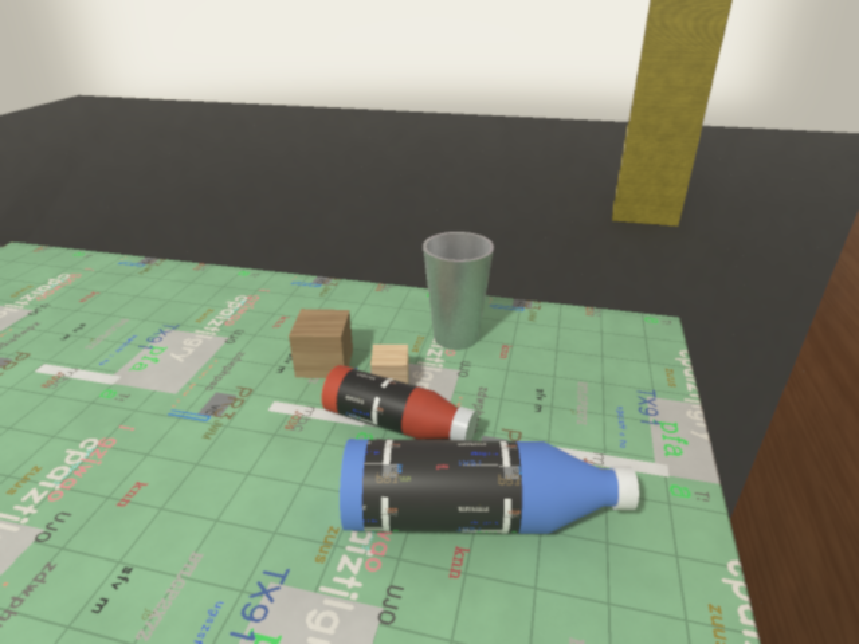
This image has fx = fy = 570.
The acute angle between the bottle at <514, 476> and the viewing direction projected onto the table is 89°.
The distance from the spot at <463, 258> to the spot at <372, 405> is 21cm.
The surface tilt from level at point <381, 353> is 0°.
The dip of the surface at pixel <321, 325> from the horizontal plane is 0°.
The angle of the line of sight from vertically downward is 58°.
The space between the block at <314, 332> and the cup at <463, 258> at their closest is 8cm.
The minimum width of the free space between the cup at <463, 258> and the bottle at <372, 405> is 10cm.
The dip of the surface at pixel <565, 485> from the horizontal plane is 45°.
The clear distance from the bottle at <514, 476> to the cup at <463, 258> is 18cm.
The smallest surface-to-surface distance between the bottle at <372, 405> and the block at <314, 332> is 2cm.
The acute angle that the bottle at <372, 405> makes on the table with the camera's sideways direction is 24°.
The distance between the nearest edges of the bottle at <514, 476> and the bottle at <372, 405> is 3cm.
